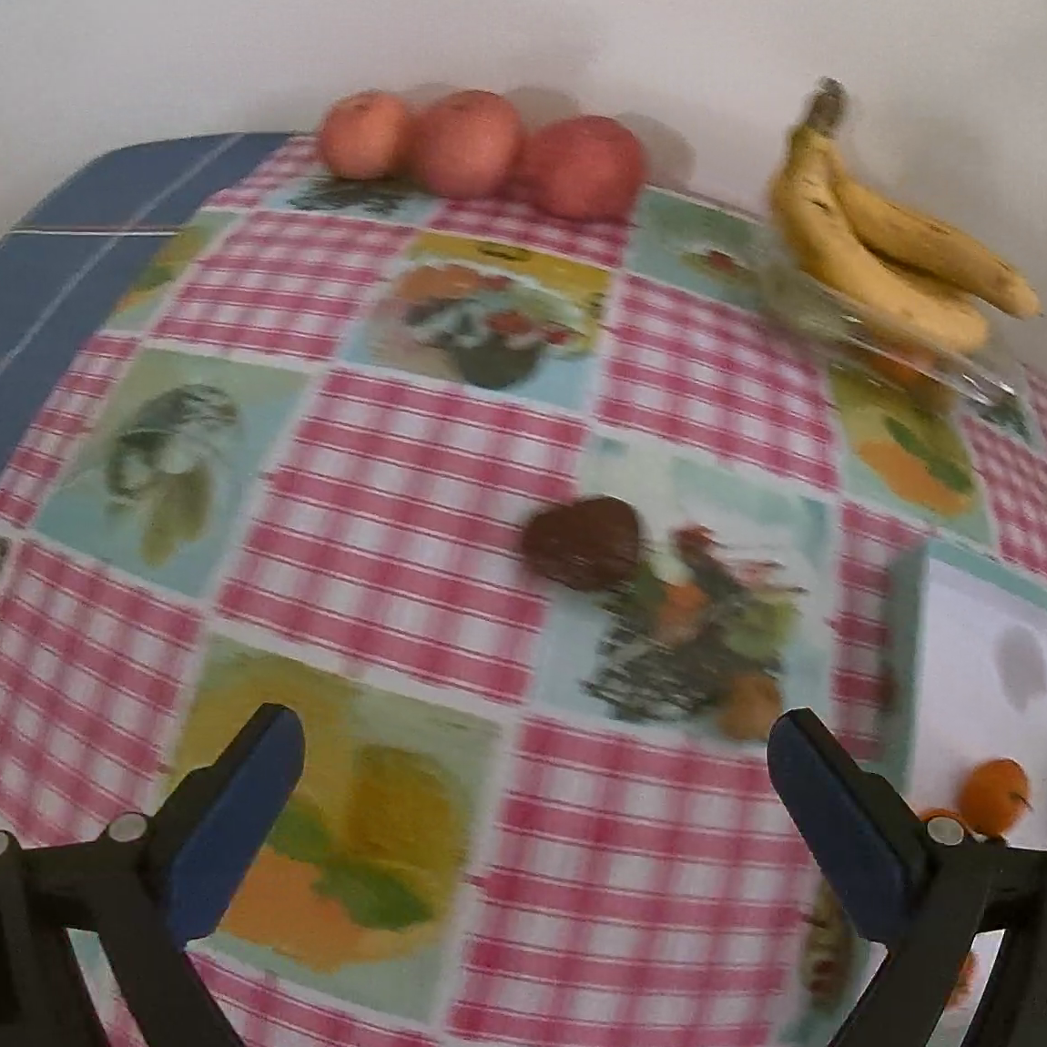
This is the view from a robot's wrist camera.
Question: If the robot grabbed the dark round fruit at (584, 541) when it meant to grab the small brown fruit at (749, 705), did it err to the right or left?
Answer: left

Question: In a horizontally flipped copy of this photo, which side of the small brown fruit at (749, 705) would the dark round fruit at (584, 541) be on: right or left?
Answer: right

